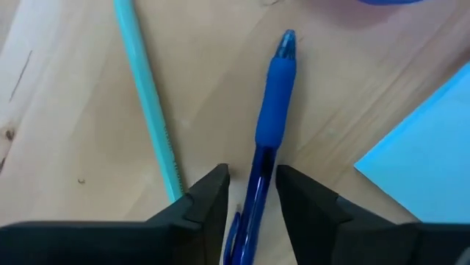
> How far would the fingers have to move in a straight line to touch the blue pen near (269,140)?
around 2.6 cm
